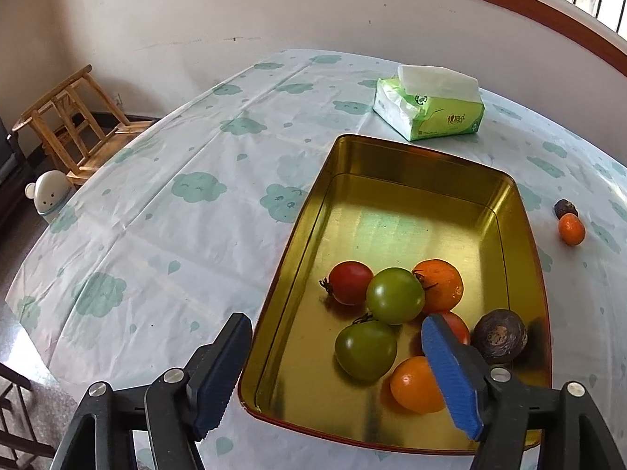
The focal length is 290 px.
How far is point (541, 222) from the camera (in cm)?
27.1
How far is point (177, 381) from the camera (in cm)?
6.7
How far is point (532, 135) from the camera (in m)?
0.408
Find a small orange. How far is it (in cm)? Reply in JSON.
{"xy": [414, 389], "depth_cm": 14.1}
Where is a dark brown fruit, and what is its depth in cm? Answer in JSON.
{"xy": [500, 334], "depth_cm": 16.4}
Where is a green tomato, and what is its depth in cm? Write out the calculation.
Pixel: (394, 292)
Opposite edges: (366, 295), (424, 295)
Apparent size = 424 − 366 = 58 px
True size ≈ 3.5 cm
Depth = focal length × true size ÷ apparent size = 290 × 3.5 ÷ 58 = 17.5 cm
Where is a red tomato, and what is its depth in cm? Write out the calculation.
Pixel: (347, 282)
Opposite edges: (335, 299), (366, 266)
Apparent size = √((366 − 335)² + (299 − 266)²) = 45 px
True size ≈ 3.1 cm
Depth = focal length × true size ÷ apparent size = 290 × 3.1 ÷ 45 = 20.0 cm
